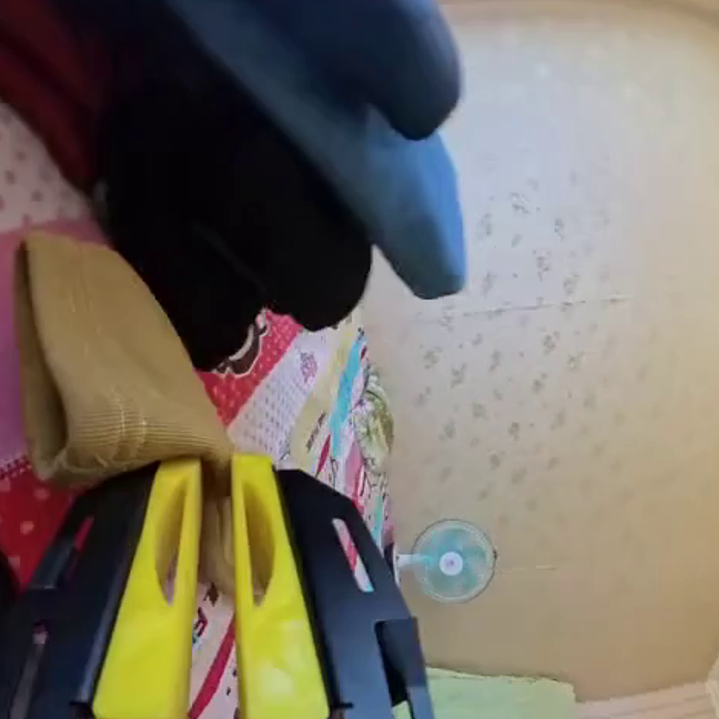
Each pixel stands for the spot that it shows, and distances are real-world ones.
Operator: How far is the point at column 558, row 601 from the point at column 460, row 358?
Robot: 1.42 m
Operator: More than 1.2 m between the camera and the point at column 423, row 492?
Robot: yes
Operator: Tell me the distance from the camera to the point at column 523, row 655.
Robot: 2.12 m
